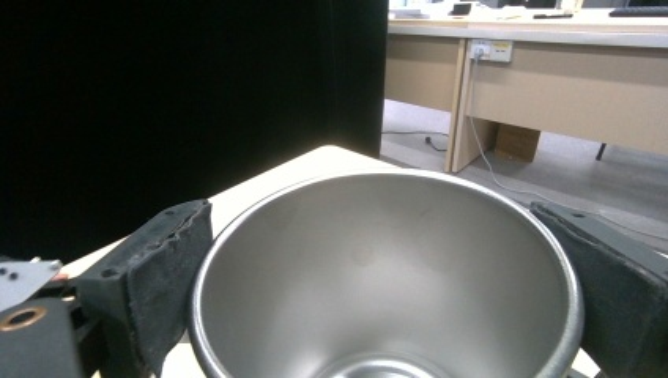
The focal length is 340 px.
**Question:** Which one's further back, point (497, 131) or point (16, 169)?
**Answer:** Point (497, 131) is further away.

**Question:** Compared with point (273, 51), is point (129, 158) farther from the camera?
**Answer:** nope

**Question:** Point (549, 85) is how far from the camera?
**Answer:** I'd estimate 138 centimeters.

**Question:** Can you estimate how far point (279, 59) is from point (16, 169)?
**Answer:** It comes to 86 centimeters.

